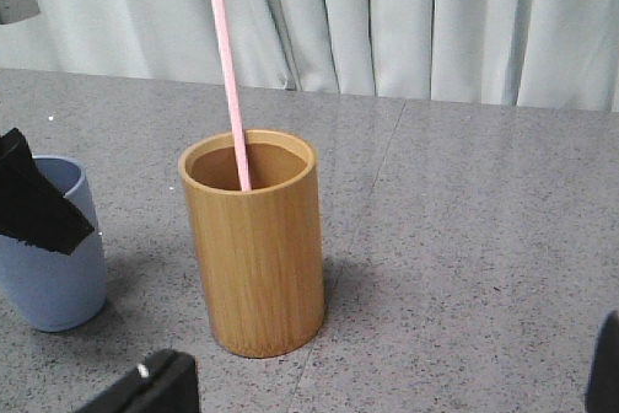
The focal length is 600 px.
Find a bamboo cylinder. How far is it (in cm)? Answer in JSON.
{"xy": [253, 243], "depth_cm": 35.1}
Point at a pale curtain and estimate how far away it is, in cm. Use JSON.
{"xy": [505, 16], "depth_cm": 71.3}
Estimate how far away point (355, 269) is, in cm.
48.5
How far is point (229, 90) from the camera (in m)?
0.374
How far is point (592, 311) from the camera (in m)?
0.445
